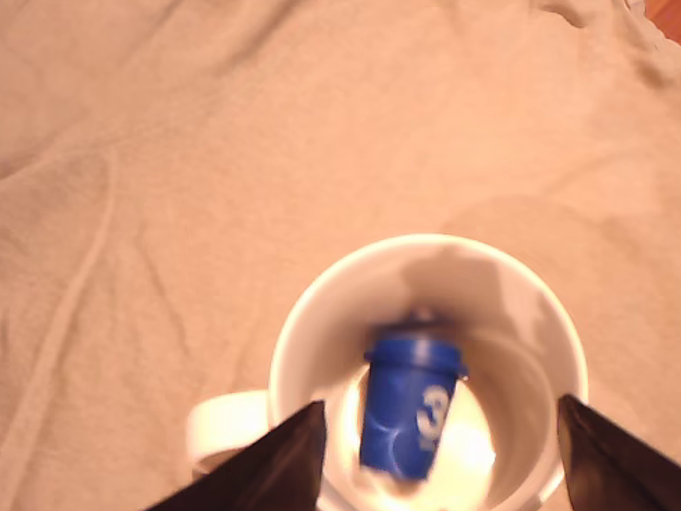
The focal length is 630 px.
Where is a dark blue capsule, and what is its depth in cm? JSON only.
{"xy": [406, 408], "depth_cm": 18.4}
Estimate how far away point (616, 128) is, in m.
0.282
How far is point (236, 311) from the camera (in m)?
0.244
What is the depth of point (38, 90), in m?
0.282
